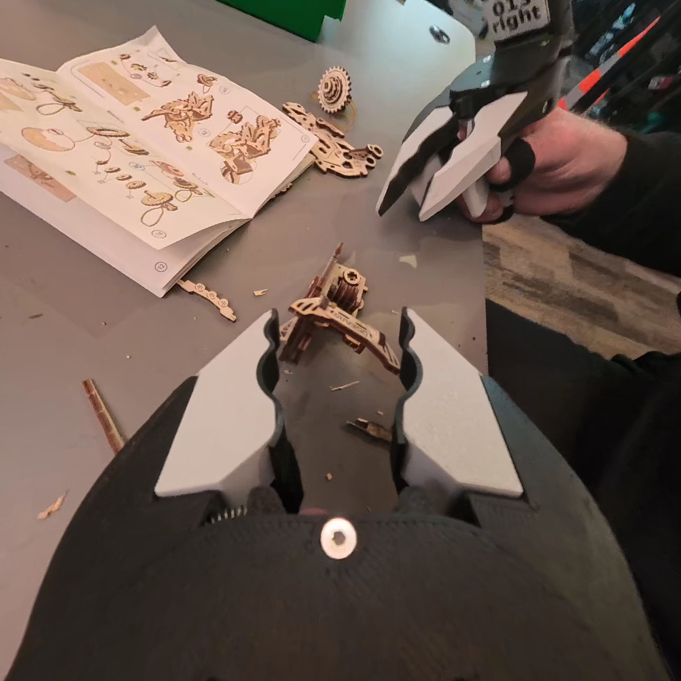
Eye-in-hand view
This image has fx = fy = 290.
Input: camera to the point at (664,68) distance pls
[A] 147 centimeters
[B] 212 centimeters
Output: A
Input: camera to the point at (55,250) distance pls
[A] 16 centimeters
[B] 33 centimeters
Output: A
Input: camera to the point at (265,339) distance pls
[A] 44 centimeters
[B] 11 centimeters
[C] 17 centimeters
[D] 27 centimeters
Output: B
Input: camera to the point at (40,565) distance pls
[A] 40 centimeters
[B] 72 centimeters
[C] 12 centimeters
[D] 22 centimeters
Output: C
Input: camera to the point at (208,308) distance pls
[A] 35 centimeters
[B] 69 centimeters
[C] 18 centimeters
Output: C
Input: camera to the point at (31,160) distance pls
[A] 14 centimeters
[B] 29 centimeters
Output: A
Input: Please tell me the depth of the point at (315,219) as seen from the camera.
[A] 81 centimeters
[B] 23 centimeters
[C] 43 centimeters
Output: B
